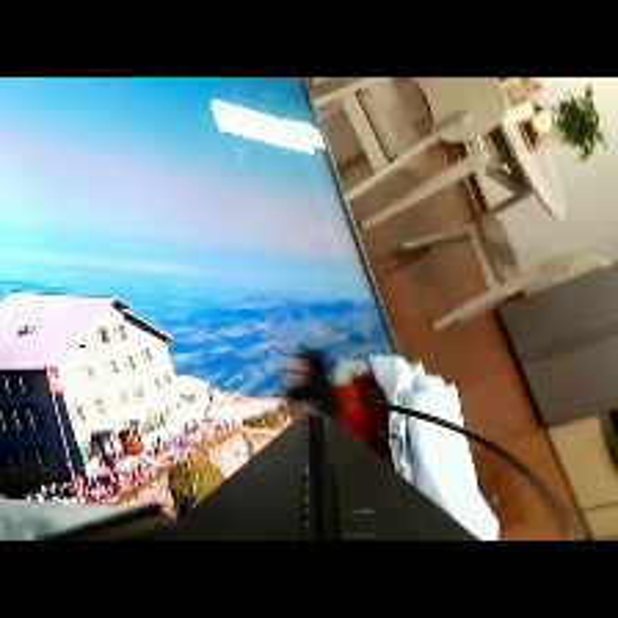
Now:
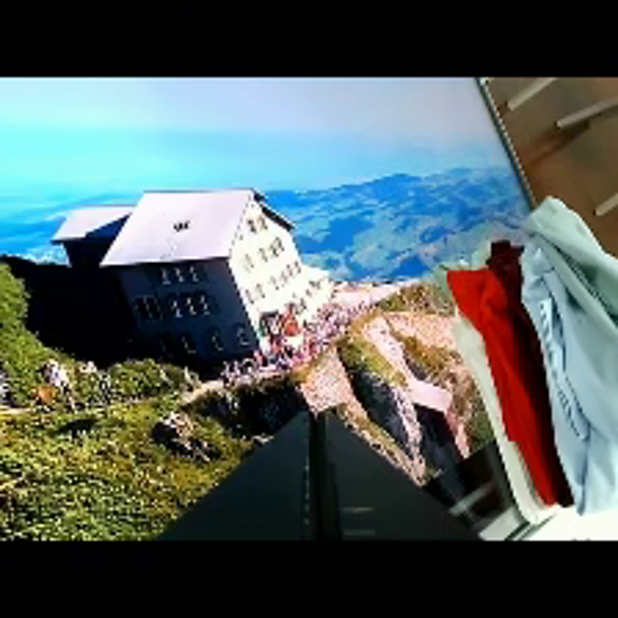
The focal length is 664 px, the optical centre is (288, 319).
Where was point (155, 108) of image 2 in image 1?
[42, 207]
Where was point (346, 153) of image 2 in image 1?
[225, 266]
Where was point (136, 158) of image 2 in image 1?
[17, 256]
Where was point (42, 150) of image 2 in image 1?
out of view
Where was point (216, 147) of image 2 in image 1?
[100, 251]
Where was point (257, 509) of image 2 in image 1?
on the gripper
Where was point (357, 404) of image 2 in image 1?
hidden
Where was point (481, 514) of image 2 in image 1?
out of view
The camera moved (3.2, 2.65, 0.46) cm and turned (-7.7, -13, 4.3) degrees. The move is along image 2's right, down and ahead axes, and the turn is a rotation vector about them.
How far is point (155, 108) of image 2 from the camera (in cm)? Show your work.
Same point in image 1: (42, 207)
Lens distortion: small
Corrected for the turn = (42, 207) rotated by (7.7, 13, -4.3) degrees = (187, 134)
Disparity in x = 187 - 155 = 32 px
Pixels from centre = 187 - 288 = -101 px
Depth = (focal length × move right - pixels from centre × move ahead) / disparity = (664 × 3.2 - (-101) × 0.46) / 32 = (2124.8 - (-46.46)) / 32 = 2171.26 / 32 = 67.9 cm
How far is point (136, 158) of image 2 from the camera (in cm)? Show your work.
Same point in image 1: (17, 256)
Lens distortion: small
Corrected for the turn = (17, 256) rotated by (7.7, 13, -4.3) degrees = (170, 185)
Disparity in x = 170 - 136 = 34 px
Pixels from centre = 170 - 288 = -118 px
Depth = (focal length × move right - pixels from centre × move ahead) / disparity = (664 × 3.2 - (-118) × 0.46) / 34 = (2124.8 - (-54.28)) / 34 = 2179.08 / 34 = 64.1 cm
